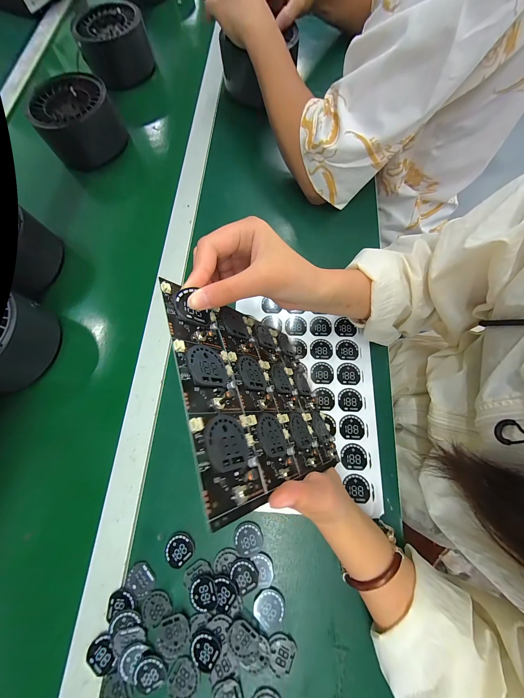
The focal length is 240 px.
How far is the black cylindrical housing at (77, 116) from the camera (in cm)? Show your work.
Endpoints: (54, 76), (100, 167)
Physical size ~ 19.1 cm
Apparent size = sqrt((100 - 54)**2 + (167 - 76)**2) = 102 px
Depth = focal length * physical size / apparent size = 240 * 19.1 / 102 = 44.9 cm
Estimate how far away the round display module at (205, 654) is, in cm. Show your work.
Endpoints: (205, 629), (205, 673)
Physical size ~ 4.3 cm
Apparent size = 673 - 629 = 44 px
Depth = focal length * physical size / apparent size = 240 * 4.3 / 44 = 23.5 cm
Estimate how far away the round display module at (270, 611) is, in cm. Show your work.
Endpoints: (269, 588), (269, 634)
Physical size ~ 4.8 cm
Apparent size = 634 - 588 = 46 px
Depth = focal length * physical size / apparent size = 240 * 4.8 / 46 = 25.0 cm
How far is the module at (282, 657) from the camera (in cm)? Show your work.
Endpoints: (281, 632), (282, 676)
Physical size ~ 4.3 cm
Apparent size = sqrt((282 - 281)**2 + (676 - 632)**2) = 44 px
Depth = focal length * physical size / apparent size = 240 * 4.3 / 44 = 23.5 cm
